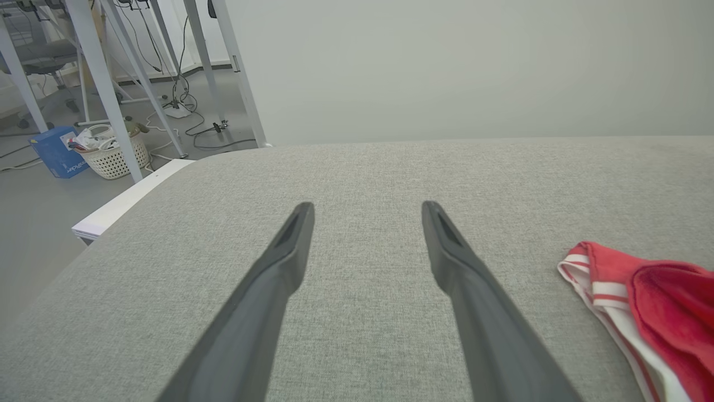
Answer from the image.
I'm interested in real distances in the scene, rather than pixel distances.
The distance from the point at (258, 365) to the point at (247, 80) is 676 millimeters.
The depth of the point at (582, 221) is 231 millimeters.
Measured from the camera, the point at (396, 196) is 286 millimeters away.
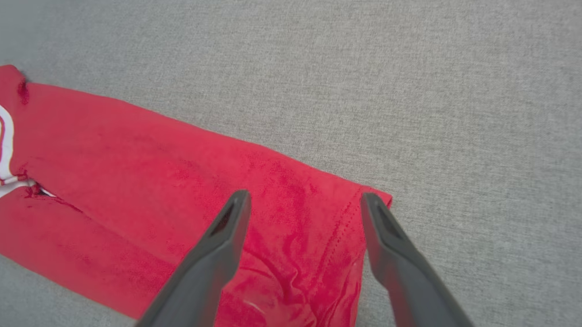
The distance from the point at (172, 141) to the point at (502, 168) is 215 millimeters.
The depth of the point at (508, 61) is 179 millimeters.
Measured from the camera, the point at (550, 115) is 161 millimeters away.
